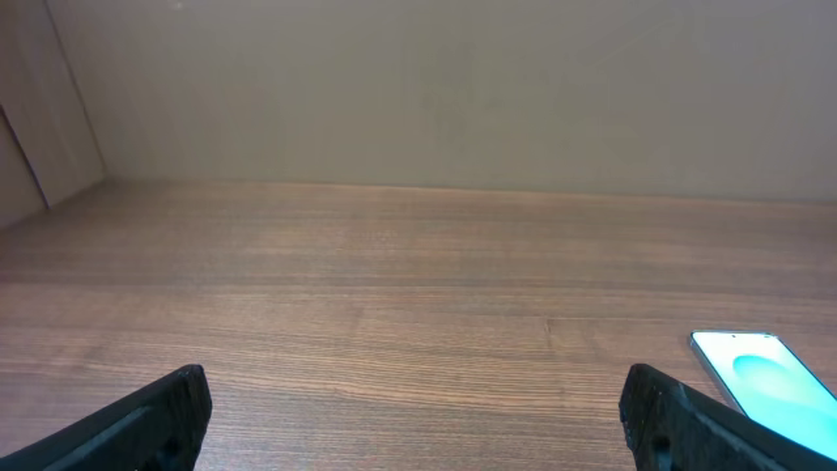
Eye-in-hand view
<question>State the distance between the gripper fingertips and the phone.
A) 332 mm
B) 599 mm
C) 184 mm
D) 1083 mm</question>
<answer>A</answer>
